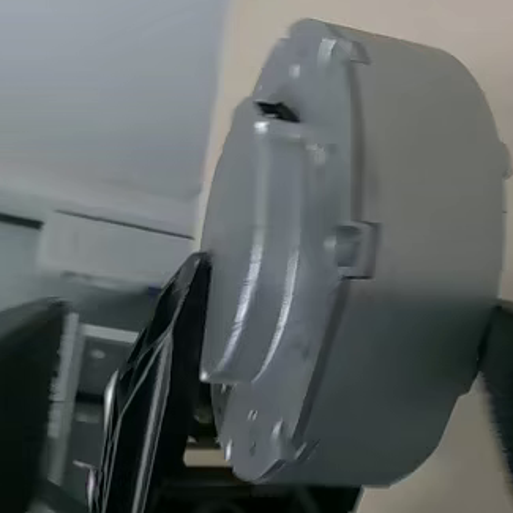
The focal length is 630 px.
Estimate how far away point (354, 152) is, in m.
0.079
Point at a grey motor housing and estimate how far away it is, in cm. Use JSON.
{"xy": [354, 221], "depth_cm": 7.7}
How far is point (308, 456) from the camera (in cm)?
8.8
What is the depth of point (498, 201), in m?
0.085
